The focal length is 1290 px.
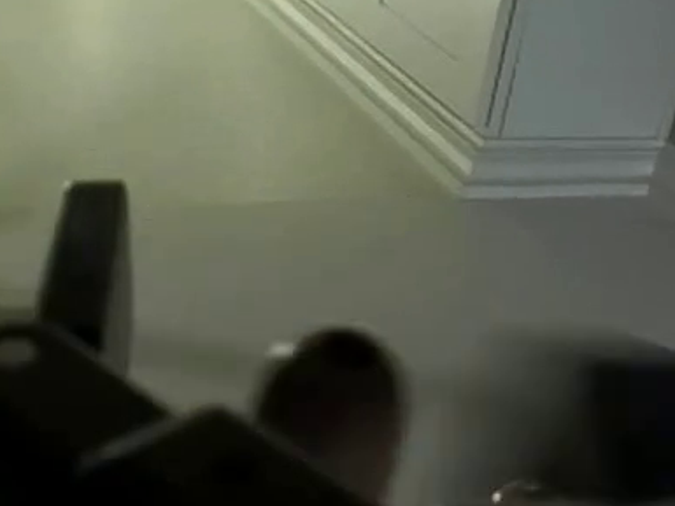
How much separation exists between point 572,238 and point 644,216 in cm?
19.2

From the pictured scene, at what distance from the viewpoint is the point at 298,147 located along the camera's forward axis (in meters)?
2.188

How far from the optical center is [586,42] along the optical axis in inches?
78.94

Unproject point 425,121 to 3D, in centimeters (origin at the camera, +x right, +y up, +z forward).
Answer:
(14.7, 22.5, 218.2)

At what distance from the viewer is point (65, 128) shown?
2.061 meters

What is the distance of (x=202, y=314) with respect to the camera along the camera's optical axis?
5.181 feet

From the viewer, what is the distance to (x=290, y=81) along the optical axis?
8.022ft

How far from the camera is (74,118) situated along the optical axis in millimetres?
2109

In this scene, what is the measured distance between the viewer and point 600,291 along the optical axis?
6.077 ft

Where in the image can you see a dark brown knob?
(333, 405)

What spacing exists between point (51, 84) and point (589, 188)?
935 millimetres

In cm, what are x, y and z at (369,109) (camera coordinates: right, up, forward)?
(5.7, 26.5, 235.0)

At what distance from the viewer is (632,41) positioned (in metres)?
2.035

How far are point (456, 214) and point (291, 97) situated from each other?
53.5cm
